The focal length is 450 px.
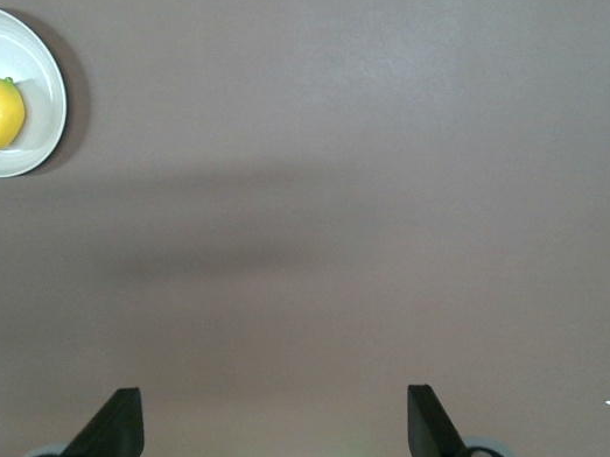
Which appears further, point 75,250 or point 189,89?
point 75,250

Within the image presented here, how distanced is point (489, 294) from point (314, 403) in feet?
0.934

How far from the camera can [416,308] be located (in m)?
0.600

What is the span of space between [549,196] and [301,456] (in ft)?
1.630

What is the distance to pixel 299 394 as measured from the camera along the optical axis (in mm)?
635

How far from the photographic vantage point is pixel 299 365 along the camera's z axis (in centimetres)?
62.4

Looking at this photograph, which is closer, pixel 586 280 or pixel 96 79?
pixel 96 79

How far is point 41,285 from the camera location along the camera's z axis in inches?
24.02

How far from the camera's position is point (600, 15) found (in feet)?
1.666

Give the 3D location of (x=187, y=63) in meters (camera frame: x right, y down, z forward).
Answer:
(-0.141, -0.197, 0.537)

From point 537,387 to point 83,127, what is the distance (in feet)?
2.279

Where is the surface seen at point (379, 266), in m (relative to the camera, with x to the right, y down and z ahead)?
(0.097, 0.049, 0.588)

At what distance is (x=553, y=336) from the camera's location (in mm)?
603

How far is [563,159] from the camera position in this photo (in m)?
0.548

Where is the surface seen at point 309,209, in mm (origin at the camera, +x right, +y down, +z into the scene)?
(6, -24, 573)

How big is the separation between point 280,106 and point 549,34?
32.3 cm

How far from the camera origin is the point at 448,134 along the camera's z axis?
545mm

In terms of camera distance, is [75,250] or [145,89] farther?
[75,250]

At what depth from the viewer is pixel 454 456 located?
110 mm

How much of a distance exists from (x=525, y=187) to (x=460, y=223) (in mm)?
90

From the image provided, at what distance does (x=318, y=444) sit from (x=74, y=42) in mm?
625
